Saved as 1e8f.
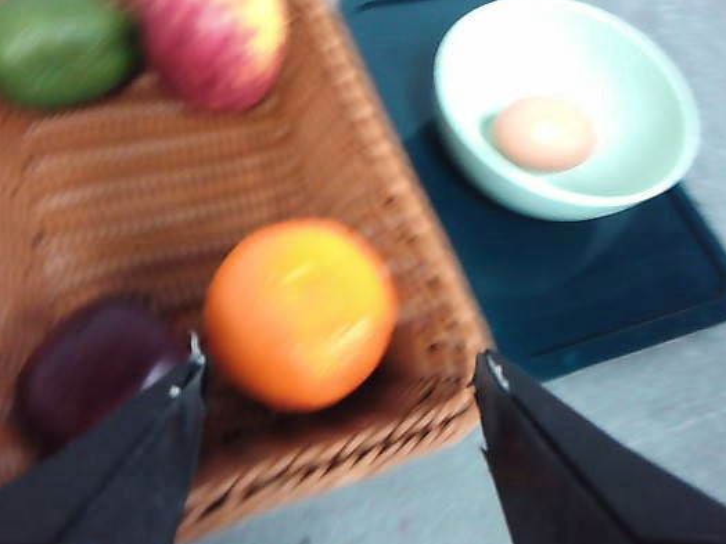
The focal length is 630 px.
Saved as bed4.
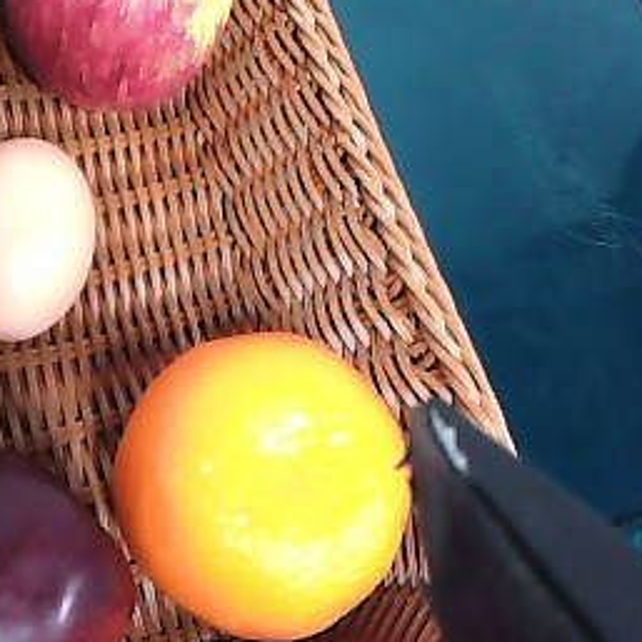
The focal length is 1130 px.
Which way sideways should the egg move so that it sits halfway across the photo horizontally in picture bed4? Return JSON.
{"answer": "right"}
